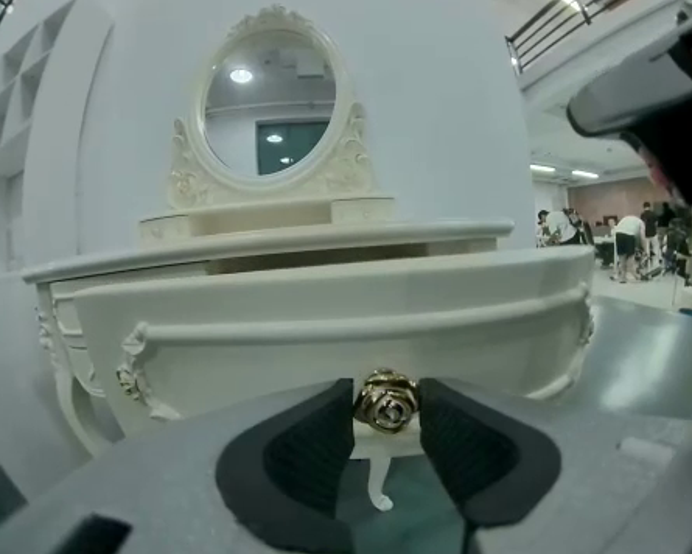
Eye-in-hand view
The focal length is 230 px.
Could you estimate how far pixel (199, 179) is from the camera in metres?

0.658

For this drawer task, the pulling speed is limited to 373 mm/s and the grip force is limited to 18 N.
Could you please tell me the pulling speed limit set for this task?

373 mm/s

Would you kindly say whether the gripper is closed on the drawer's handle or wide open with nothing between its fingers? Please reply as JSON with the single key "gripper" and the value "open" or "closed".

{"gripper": "closed"}

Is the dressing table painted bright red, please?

No, the dressing table is cream-white.

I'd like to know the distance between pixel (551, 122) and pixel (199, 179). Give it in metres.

4.631

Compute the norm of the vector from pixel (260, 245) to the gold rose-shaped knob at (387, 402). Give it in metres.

0.270

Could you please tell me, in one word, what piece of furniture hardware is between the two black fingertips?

Knob

